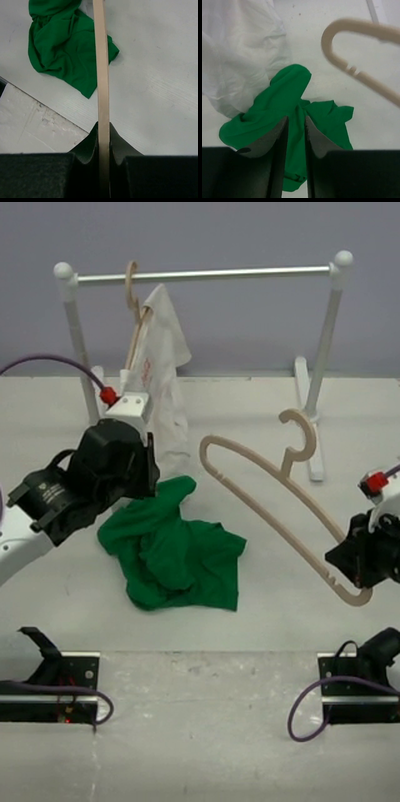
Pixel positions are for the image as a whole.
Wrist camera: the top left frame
is the camera less than 300 millimeters away from the spot at pixel (x=125, y=109)
Options: Yes | No
Answer: No
how far is the spot at pixel (x=180, y=60) from the spot at pixel (x=38, y=22) in real life
Options: 59 millimeters | 202 millimeters | 109 millimeters | 373 millimeters
Answer: 373 millimeters
In terms of distance from the camera, by what margin does the spot at pixel (x=22, y=150) exceed the spot at pixel (x=119, y=120)?
Options: 721 millimeters | 71 millimeters | 332 millimeters | 153 millimeters
Answer: 71 millimeters
